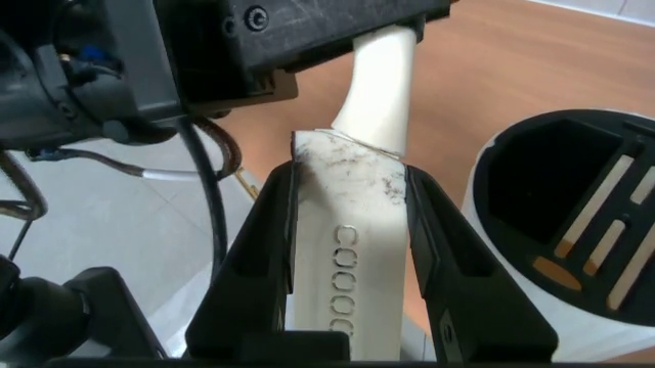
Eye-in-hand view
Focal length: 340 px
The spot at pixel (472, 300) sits 74 millimetres from the camera.
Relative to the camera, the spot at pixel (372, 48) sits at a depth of 122 millimetres.
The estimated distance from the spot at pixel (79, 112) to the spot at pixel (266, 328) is 136 millimetres.
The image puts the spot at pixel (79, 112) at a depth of 145 millimetres.
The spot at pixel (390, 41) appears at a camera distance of 121 millimetres.
